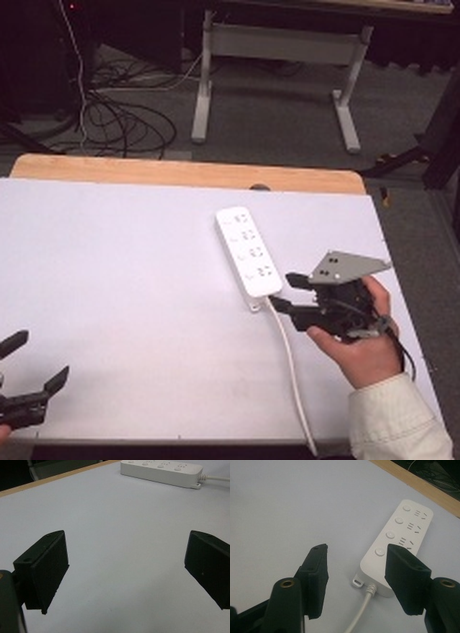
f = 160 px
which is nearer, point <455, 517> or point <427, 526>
point <427, 526>
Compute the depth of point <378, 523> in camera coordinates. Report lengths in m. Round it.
0.32
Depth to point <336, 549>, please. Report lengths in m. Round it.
0.27
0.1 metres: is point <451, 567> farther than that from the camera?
Yes
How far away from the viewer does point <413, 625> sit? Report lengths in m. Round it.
0.21
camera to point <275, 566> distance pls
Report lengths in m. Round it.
0.24
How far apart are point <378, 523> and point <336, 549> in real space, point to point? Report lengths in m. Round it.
0.11
